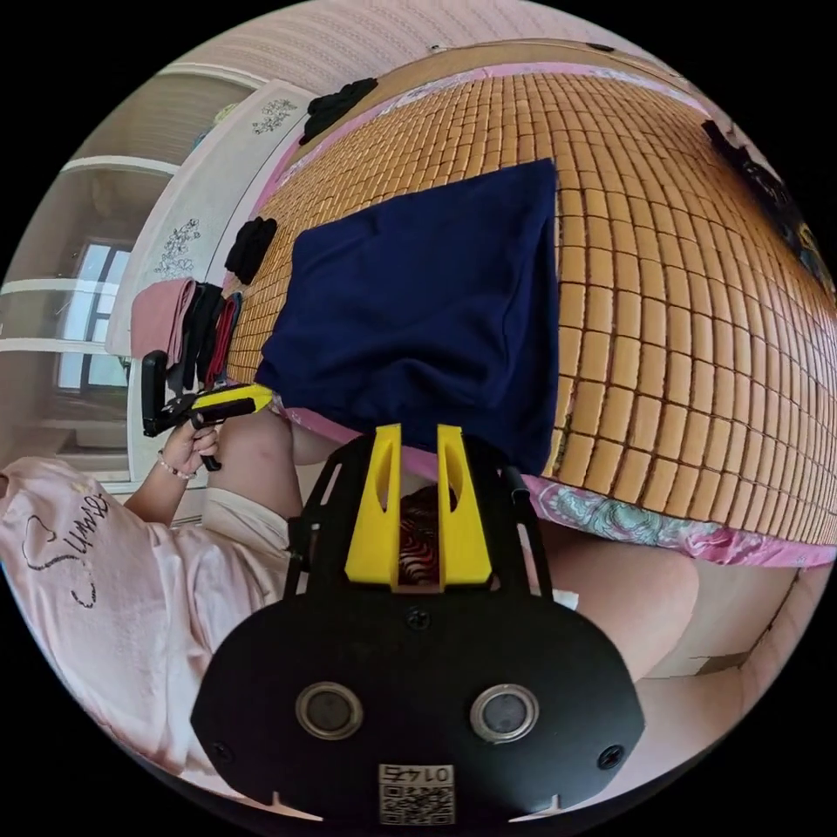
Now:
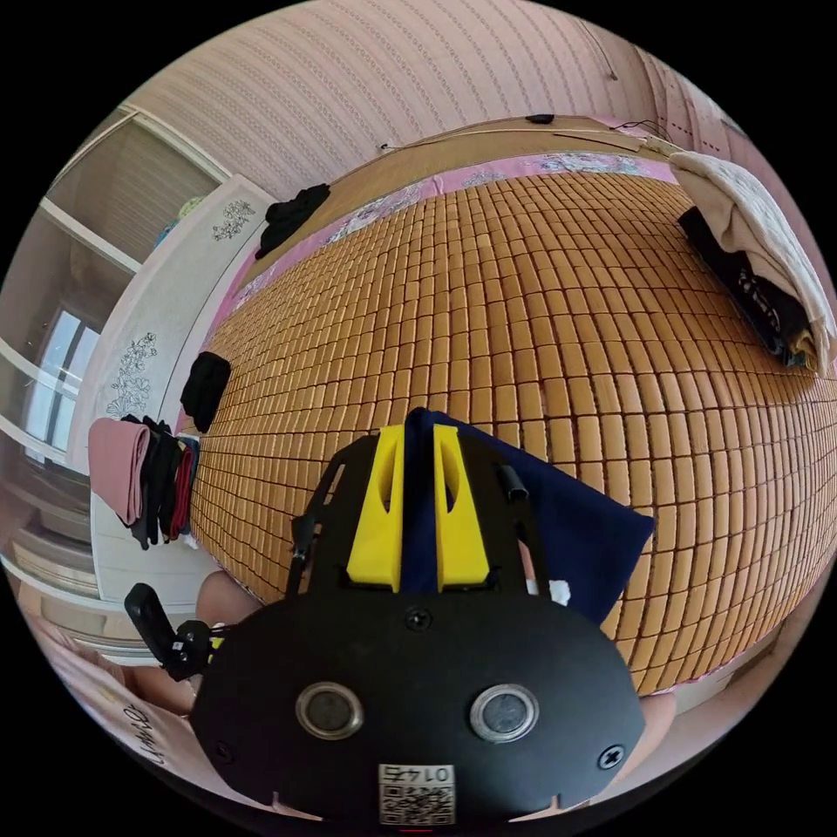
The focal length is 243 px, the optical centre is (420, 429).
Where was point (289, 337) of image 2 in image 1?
[338, 181]
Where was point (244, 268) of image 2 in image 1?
[288, 152]
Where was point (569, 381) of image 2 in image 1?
[587, 180]
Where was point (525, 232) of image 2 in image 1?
[562, 101]
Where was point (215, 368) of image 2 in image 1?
[262, 225]
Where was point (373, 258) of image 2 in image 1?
[422, 118]
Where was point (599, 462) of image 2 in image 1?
[613, 232]
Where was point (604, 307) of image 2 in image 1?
[625, 148]
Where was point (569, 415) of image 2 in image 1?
[585, 199]
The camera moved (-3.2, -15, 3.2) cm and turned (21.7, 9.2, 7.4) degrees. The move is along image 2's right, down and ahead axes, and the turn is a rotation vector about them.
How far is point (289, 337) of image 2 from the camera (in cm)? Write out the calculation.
Match in image 1: (338, 181)
Lens distortion: too large to triangulate
Estimated depth ≈ 42.7 cm
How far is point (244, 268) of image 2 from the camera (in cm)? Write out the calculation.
Match in image 1: (288, 152)
Lens distortion: too large to triangulate
Estimated depth ≈ 90.2 cm
